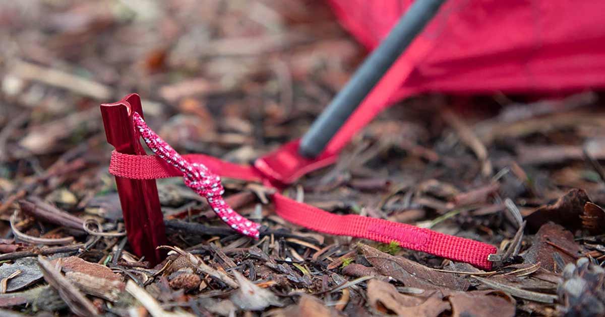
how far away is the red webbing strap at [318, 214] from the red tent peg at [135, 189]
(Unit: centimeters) I'd say 8.2 cm.
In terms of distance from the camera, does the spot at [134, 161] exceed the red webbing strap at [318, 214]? no
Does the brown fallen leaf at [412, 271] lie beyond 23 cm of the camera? yes
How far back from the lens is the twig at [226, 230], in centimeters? 32.7 cm from the camera.
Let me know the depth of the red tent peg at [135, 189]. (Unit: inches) 11.6 in from the camera.
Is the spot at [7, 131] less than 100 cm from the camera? yes
